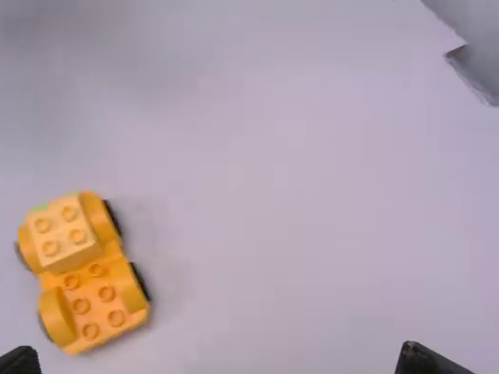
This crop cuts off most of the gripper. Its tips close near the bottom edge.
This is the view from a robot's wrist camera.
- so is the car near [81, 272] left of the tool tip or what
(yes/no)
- yes
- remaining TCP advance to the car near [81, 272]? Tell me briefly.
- 11.6cm more.
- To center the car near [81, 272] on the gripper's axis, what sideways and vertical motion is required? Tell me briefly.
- You'd move 8.1cm left and 4.7cm down.
